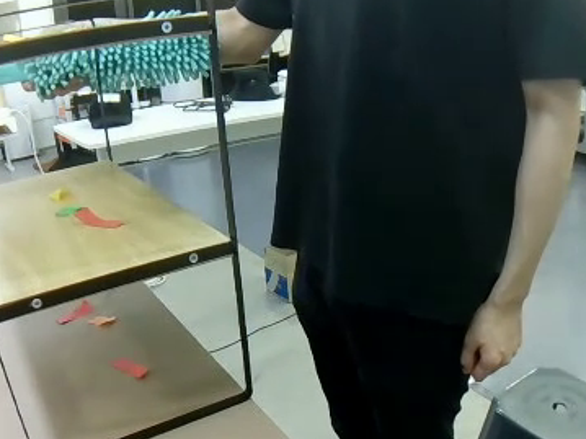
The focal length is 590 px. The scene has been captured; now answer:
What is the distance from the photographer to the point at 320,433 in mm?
1678

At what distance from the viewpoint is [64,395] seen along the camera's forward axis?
552mm

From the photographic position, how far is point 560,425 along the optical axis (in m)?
1.069

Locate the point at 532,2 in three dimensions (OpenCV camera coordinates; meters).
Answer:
(0.240, -0.225, 0.534)

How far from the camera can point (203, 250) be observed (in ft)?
1.563

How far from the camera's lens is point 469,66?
0.586m

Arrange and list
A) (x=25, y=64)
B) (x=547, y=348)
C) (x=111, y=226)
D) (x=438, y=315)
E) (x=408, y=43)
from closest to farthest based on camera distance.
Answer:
1. (x=25, y=64)
2. (x=111, y=226)
3. (x=408, y=43)
4. (x=438, y=315)
5. (x=547, y=348)

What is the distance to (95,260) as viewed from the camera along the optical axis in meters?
0.462

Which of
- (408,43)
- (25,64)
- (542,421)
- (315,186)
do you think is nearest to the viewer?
(25,64)

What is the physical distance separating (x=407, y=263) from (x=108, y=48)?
42.2cm

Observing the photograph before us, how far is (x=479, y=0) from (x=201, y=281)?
2.240m

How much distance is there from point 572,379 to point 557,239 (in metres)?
2.031

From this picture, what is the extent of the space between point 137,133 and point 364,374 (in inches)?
54.85

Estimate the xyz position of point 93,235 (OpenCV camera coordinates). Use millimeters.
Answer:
(-182, 12, 517)

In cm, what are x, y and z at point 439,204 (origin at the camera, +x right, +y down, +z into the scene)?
(16.4, -1.9, 64.4)

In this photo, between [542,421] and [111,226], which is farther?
[542,421]

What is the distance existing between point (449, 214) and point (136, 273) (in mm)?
360

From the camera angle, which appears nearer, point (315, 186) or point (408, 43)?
point (408, 43)

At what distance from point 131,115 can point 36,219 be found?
1.719 meters

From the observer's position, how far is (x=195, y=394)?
1.802ft

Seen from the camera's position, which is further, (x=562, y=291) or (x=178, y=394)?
(x=562, y=291)

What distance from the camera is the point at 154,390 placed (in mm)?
556

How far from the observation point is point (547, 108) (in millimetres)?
565
